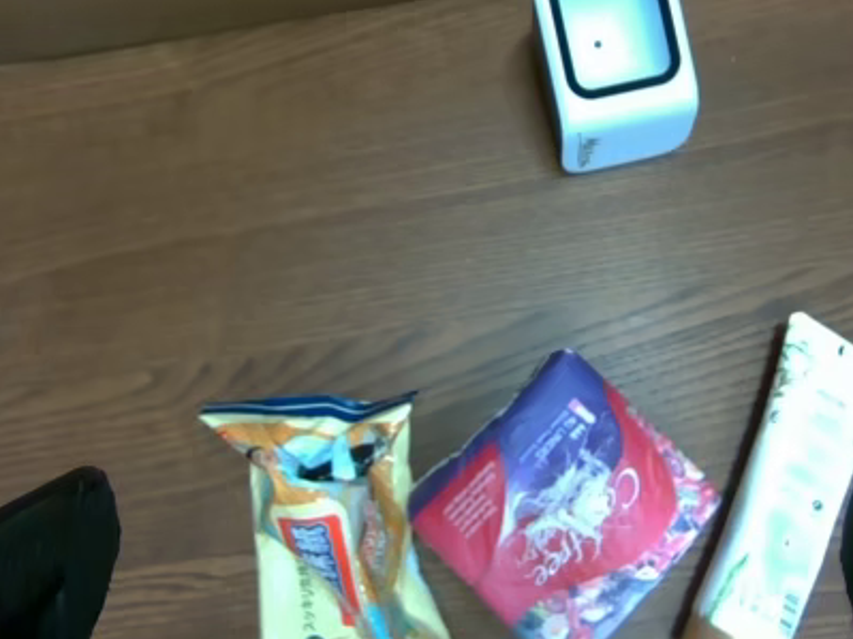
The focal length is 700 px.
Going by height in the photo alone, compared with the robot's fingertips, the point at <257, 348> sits higher.
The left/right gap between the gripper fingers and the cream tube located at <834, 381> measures 220 mm to the right.
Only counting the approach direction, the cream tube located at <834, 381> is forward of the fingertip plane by 271 mm.
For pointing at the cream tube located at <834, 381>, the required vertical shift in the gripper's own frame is down.
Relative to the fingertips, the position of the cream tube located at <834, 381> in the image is higher.
